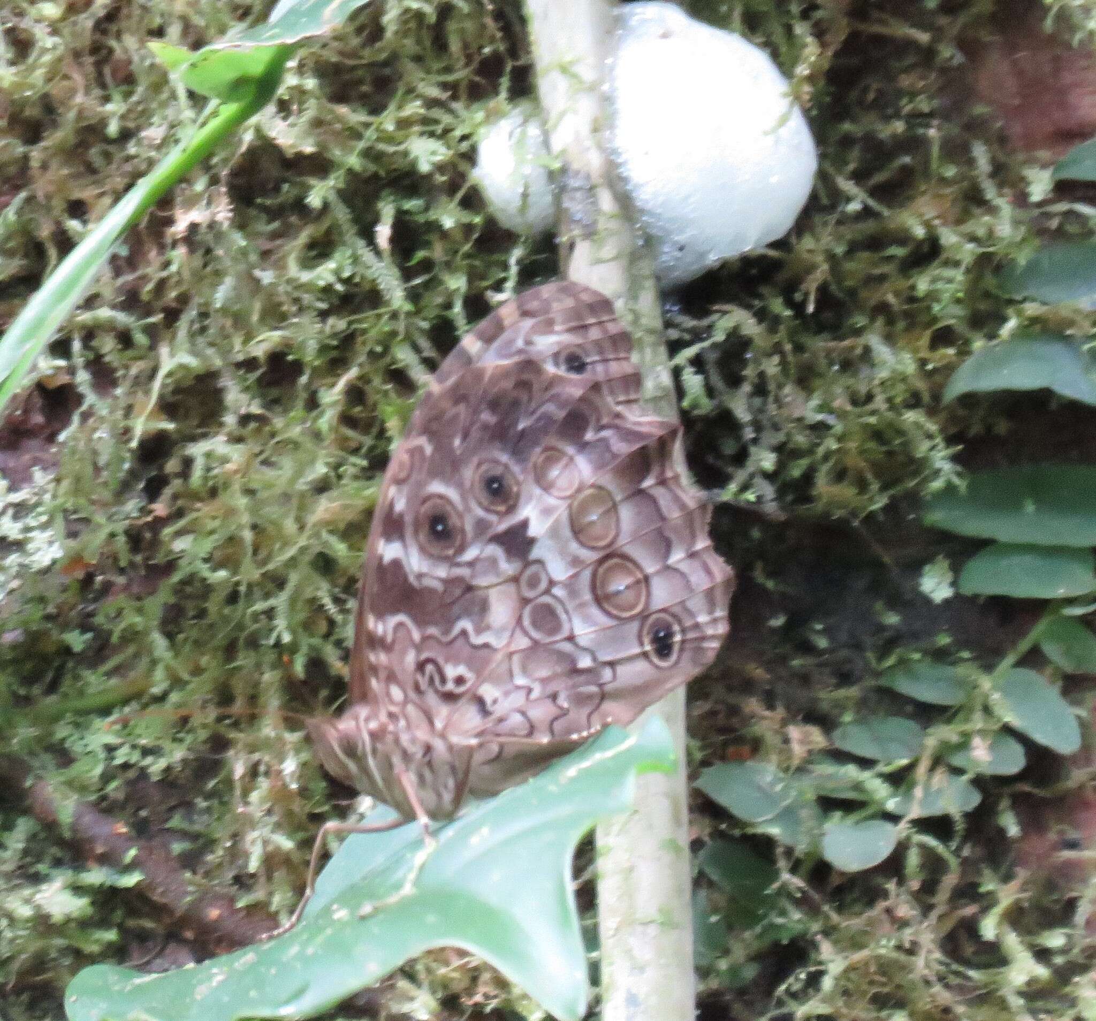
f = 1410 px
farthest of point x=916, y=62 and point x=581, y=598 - point x=916, y=62
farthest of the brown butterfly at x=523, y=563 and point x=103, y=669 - point x=103, y=669
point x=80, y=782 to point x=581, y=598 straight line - 64 millimeters
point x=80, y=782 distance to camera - 145 millimeters
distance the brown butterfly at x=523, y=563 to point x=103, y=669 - 60 millimeters
